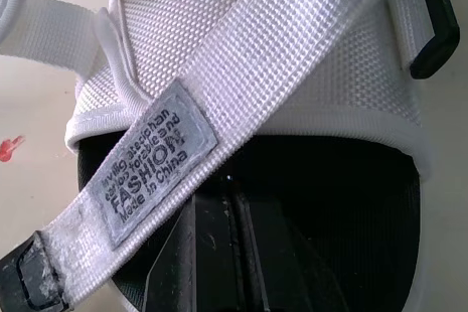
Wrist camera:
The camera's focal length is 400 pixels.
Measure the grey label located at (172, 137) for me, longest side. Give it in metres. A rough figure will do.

My estimate is 0.03 m.

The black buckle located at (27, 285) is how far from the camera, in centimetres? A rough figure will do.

Looks like 10 cm.

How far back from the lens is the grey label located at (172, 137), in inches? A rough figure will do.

3 in, roughly.

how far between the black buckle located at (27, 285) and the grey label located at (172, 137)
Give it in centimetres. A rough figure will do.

About 6 cm.

